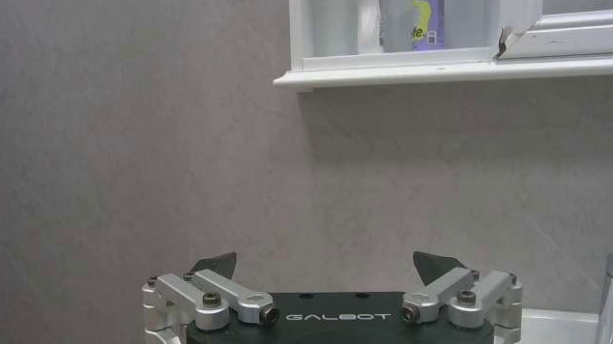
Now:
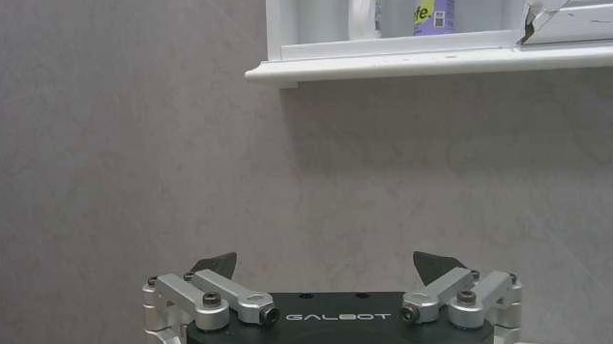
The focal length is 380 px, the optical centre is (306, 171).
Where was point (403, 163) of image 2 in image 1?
[403, 156]
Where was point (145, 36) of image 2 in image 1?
[180, 47]
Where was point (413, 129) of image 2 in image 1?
[411, 128]
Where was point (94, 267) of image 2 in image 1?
[130, 249]
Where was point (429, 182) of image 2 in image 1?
[425, 172]
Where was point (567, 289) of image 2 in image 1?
[539, 261]
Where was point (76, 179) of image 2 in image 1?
[116, 171]
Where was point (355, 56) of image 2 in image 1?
[363, 67]
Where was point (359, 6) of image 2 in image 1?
[366, 26]
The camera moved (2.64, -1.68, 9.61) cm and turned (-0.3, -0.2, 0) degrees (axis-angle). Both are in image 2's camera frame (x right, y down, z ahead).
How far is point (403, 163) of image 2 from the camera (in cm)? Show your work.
Match in image 1: (403, 156)
Lens distortion: small
Without the rotation = (403, 156) rotated by (0.3, 0.2, 0) degrees = (404, 154)
Disparity in y = 154 - 163 = -9 px, too small to triangulate
Estimated depth ≈ 52.4 cm
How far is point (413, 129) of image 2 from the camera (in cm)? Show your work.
Match in image 1: (411, 128)
Lens distortion: small
Without the rotation = (411, 128) rotated by (0.3, 0.2, 0) degrees = (412, 126)
Disparity in y = 126 - 129 = -3 px, too small to triangulate
Estimated depth ≈ 51.5 cm
